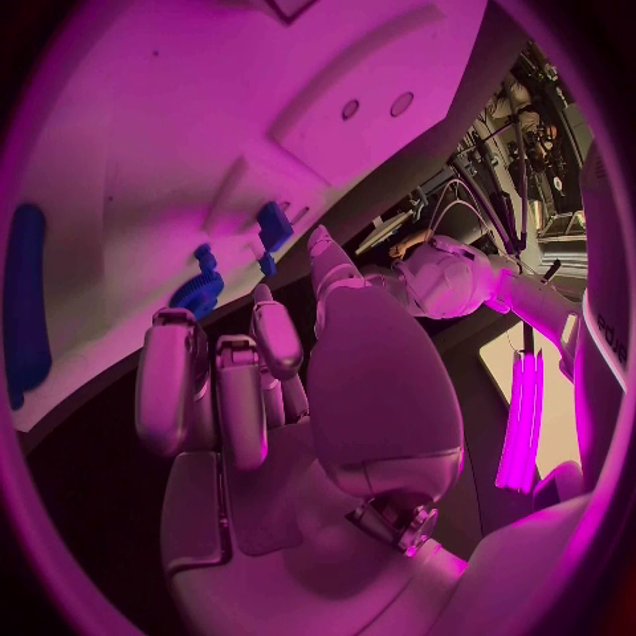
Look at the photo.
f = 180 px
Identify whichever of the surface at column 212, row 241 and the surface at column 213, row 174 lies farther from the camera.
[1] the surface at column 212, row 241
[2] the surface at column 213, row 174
1
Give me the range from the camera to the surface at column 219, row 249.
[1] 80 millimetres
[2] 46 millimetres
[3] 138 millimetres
3
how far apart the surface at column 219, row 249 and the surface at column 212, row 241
17 millimetres
